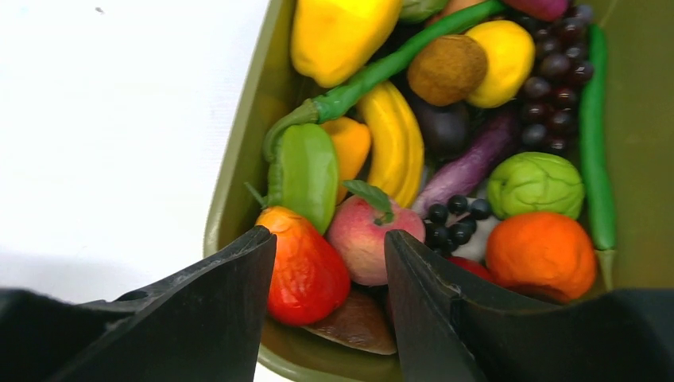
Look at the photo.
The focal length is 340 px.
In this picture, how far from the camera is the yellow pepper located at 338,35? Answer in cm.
23.0 cm
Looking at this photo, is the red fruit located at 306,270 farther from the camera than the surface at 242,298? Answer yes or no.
yes
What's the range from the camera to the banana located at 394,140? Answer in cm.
28.3 cm
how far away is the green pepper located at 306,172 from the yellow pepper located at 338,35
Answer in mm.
94 mm
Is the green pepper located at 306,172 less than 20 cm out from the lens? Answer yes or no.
no
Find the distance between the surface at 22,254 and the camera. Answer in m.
0.345 m
